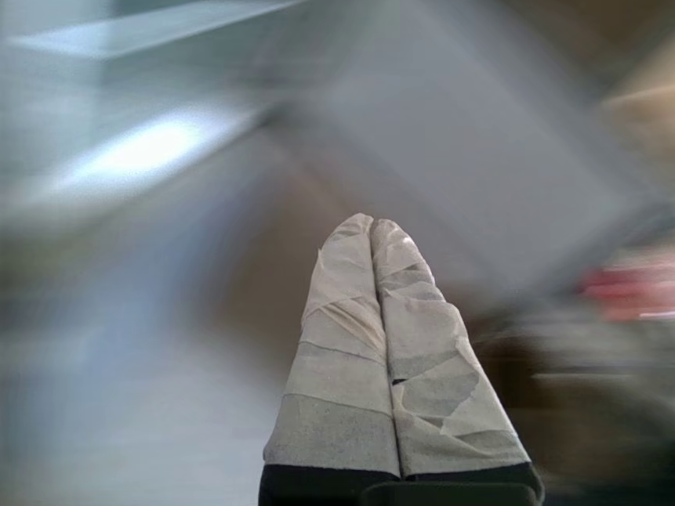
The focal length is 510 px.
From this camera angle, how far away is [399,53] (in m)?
0.790

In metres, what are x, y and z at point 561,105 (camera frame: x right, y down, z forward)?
(0.340, -0.227, 0.801)

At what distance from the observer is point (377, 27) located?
0.777 m

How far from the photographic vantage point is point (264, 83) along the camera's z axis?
883 millimetres

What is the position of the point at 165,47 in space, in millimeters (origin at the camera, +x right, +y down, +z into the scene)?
(-205, -243, 605)

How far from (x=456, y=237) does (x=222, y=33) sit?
548 millimetres

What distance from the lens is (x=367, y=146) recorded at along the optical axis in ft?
2.940

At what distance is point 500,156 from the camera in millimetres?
856

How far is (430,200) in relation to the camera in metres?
0.936

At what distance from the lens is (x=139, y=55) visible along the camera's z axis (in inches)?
22.31

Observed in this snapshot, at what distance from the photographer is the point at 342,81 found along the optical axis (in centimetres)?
84.7

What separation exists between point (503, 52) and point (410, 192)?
0.931 ft

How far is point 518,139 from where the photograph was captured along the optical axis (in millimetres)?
849

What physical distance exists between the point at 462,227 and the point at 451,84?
10.55 inches

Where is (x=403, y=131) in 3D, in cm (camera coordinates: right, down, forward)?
(10.6, -20.3, 86.2)
